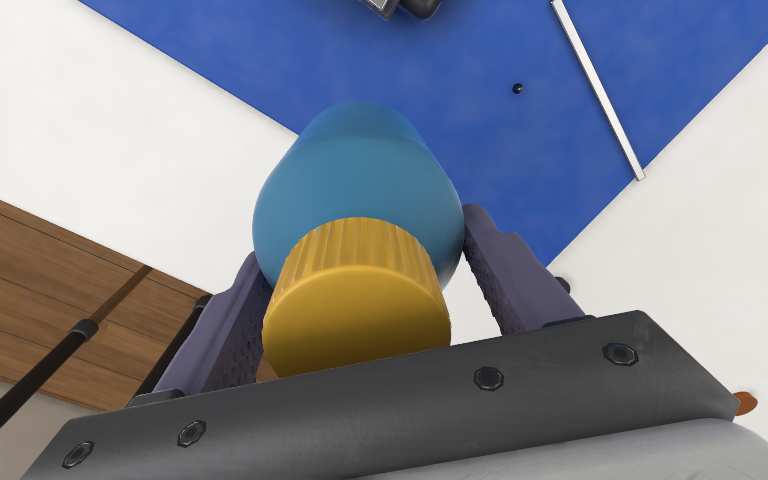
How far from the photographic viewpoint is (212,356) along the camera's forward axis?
96 millimetres

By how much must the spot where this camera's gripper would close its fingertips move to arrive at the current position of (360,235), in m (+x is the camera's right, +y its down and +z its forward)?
(0.001, -0.004, -0.064)

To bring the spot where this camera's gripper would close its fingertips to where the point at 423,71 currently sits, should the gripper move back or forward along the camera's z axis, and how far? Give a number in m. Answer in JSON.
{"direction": "forward", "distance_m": 0.194}

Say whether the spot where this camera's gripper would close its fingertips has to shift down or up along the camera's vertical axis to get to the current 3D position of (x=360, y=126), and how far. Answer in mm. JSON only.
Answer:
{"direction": "up", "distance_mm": 43}

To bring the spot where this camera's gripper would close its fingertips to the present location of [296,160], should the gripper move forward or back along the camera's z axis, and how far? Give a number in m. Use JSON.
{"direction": "back", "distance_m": 0.039}

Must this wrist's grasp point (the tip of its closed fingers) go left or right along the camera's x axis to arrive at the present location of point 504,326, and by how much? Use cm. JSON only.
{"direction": "right", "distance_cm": 4.1}

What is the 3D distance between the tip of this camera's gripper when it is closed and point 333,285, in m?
0.076

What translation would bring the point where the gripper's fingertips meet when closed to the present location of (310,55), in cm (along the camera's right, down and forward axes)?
(-6.3, -17.9, 18.5)

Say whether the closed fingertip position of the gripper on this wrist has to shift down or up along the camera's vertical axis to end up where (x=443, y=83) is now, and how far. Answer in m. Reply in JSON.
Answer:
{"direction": "up", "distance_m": 0.158}

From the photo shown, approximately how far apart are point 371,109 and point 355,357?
0.119 metres

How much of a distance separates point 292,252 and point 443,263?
0.049 metres

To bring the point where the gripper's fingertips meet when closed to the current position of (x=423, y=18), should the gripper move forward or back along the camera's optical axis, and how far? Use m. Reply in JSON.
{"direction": "forward", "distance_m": 0.146}

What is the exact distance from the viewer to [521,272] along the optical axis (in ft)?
0.321

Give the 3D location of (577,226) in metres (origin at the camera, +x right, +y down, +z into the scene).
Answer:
(0.235, -0.016, 0.430)

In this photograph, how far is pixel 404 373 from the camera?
0.201ft

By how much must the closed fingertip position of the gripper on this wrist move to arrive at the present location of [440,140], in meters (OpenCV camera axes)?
(0.067, -0.109, 0.226)

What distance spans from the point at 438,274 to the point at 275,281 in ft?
0.178

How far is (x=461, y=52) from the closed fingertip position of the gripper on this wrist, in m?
0.274

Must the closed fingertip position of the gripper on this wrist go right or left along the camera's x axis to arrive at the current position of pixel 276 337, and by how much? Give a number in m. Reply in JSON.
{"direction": "left", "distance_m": 0.018}

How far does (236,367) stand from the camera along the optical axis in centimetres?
10.4
